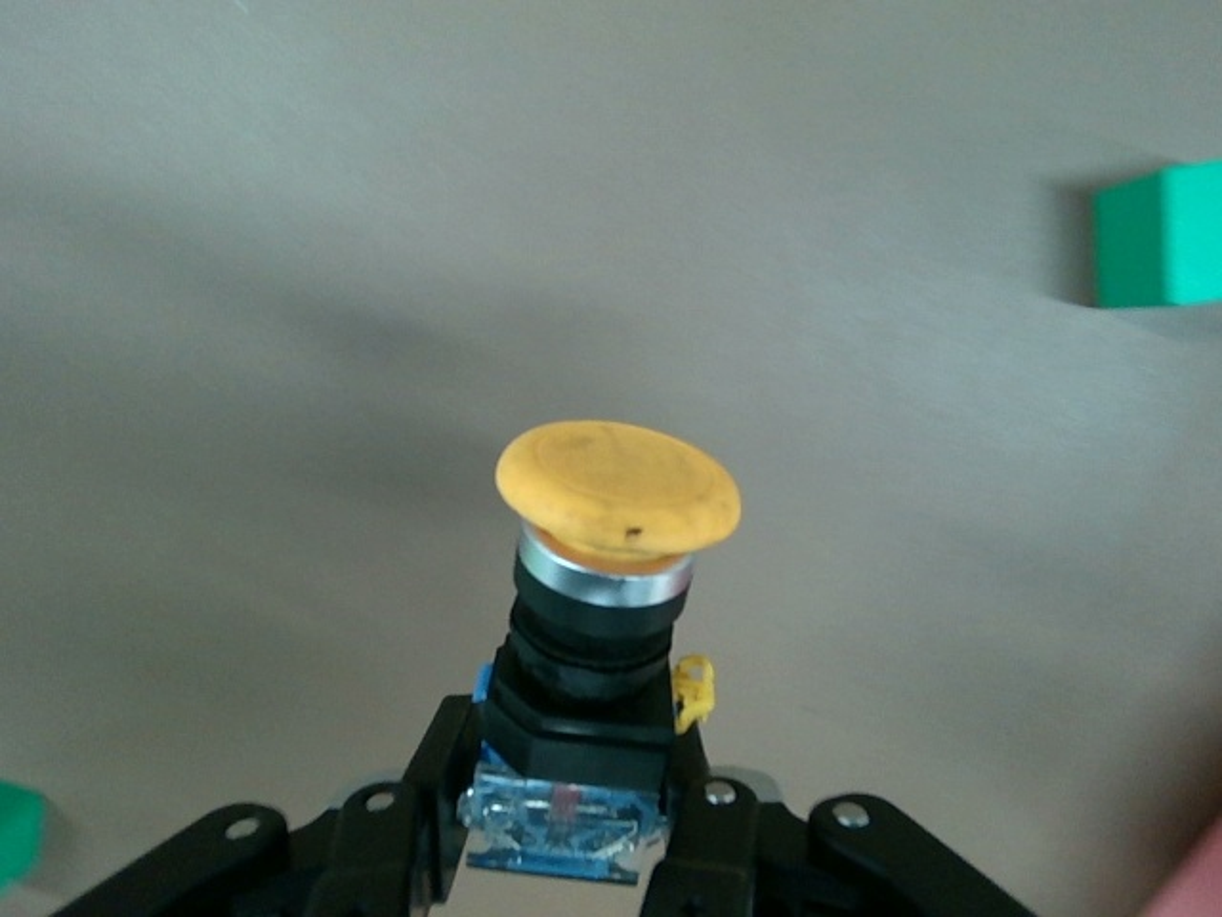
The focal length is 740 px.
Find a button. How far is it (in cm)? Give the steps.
Location: (617, 499)
Endpoints: (497, 467), (736, 527)
Size in pixels = sqrt((736 - 497)^2 + (527 - 467)^2) = 246 px
True size ≈ 4.3 cm
Distance from the camera = focal length * true size / size in pixels = 740 * 4.3 / 246 = 12.9 cm
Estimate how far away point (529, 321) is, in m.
0.342
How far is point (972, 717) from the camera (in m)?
0.356
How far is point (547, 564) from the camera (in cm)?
12.4
